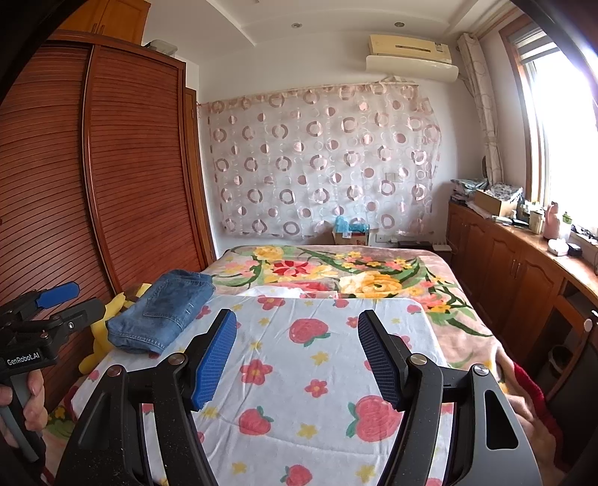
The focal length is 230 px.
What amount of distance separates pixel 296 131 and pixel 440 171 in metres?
0.91

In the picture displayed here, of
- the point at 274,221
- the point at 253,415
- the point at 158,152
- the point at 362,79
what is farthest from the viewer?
the point at 274,221

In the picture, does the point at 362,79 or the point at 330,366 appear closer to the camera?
the point at 330,366

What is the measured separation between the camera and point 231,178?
1.41 metres

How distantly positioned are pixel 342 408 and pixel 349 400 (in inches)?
0.68

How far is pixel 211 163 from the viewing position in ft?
4.34

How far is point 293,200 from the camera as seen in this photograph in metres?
1.42

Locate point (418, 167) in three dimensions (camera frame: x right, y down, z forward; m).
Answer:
(0.748, -0.539, 1.195)

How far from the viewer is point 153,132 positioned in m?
0.72

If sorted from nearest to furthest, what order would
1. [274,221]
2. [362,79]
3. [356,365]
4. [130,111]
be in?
[356,365] → [130,111] → [362,79] → [274,221]

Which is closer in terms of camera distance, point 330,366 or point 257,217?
point 330,366

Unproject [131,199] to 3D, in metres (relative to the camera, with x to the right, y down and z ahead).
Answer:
(-0.605, -0.210, 0.676)

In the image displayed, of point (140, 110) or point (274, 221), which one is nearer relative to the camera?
point (140, 110)

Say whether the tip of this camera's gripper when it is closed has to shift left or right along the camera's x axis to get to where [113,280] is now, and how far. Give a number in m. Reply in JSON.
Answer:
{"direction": "left", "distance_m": 0.637}

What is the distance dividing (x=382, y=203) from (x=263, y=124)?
34.55 inches

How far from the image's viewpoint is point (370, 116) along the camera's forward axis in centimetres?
112.1

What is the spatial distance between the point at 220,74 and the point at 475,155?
167.0 cm

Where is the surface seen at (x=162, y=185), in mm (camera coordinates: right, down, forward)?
(-565, -296, 828)

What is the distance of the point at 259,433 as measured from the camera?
9.41 inches

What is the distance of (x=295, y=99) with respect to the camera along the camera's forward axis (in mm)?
1139

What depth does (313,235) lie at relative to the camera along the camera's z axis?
1.50 m

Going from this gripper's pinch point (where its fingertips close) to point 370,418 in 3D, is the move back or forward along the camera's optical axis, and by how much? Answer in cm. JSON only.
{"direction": "forward", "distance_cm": 11.9}

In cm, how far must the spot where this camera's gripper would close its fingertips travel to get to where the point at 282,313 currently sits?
35.7

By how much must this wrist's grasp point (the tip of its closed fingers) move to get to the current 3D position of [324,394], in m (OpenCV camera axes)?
(0.041, 0.167, 0.166)

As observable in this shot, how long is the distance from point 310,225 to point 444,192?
90.9 cm

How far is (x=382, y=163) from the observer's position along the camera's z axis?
4.055 feet

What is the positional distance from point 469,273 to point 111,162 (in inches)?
65.38
